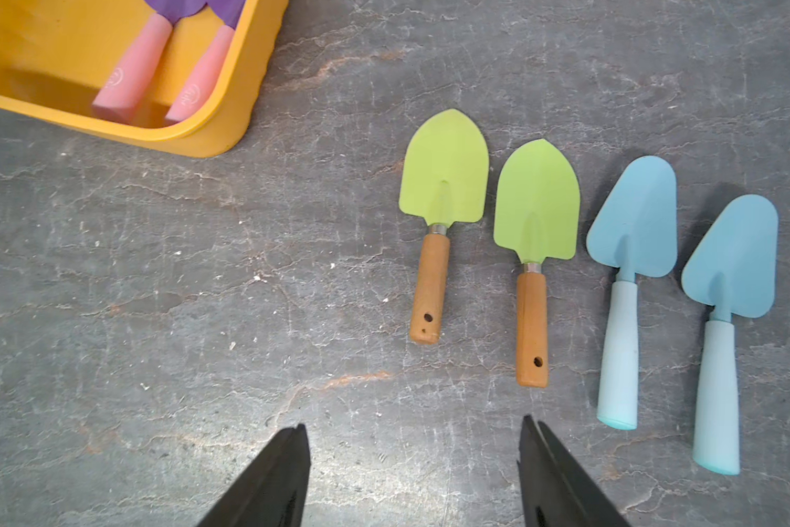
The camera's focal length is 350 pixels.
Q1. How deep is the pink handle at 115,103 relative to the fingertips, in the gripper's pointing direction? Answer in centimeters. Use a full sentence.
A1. The along-axis distance from the fingertips to the pink handle at 115,103 works out to 23.7 centimeters.

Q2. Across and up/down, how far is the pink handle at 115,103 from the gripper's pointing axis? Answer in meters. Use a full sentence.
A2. It's 0.235 meters to the left and 0.064 meters up in the gripper's frame.

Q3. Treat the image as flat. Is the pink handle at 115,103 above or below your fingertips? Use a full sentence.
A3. The pink handle at 115,103 appears above the fingertips in the image.

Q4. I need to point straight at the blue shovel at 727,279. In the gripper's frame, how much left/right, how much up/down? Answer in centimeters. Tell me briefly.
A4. You'd move 26.0 centimeters to the right and 5.7 centimeters down.

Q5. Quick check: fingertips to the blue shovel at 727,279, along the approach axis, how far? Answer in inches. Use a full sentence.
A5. The approach-axis offset between the TCP and the blue shovel at 727,279 is 7.5 inches.

